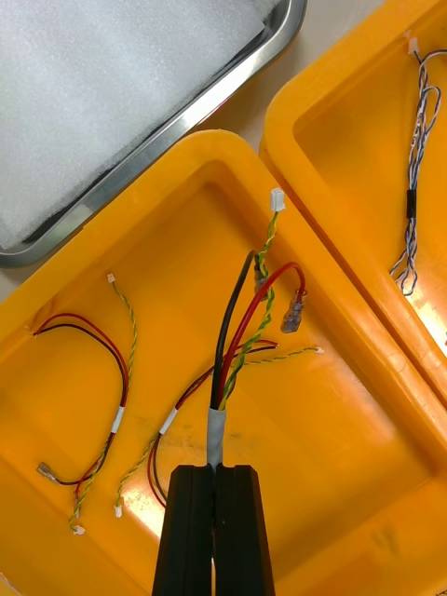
**What's the range from the camera to point (413,164)?**
24.7 centimetres

**What's the range from the camera to point (27,148)?**
23.7 centimetres

**What's the range from the camera to point (331,227)?**
19.4 centimetres

**What's the range from the camera to point (280,353)?**
27.6 centimetres

**What's the range from the camera to point (67,442)?**
28.5 centimetres

